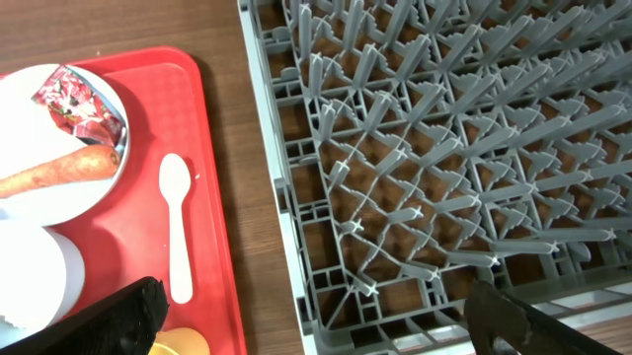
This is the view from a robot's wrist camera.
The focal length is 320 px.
Distance of the red tray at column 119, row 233 from the gripper fingertips?

13.0 inches

To line the hand up with the yellow cup, how far left or right, and how far up or down?

4.7 inches to the left and 7.2 inches down

What is the remaining forward travel for the fingers to reach the yellow cup?

5.0 inches

Please say distance from gripper finger tip until the carrot.

12.8 inches

